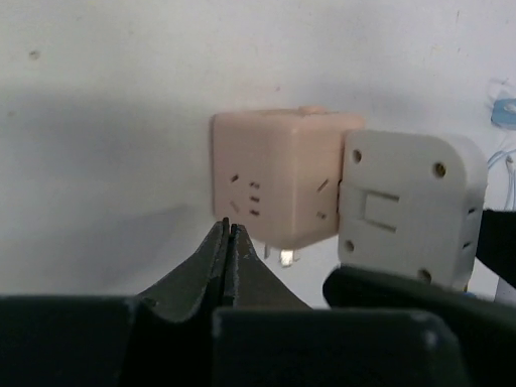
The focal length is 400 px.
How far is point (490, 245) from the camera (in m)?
0.16
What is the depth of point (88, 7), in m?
0.15
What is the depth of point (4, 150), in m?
0.14
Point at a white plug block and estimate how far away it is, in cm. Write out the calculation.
Location: (413, 189)
Opposite edges: (340, 198), (481, 215)
Size in the image = √((481 − 340)² + (215 − 198)²) = 142 px
Real size ≈ 5.5 cm
Depth = focal length × real size ÷ size in the image = 400 × 5.5 ÷ 142 = 15.5 cm
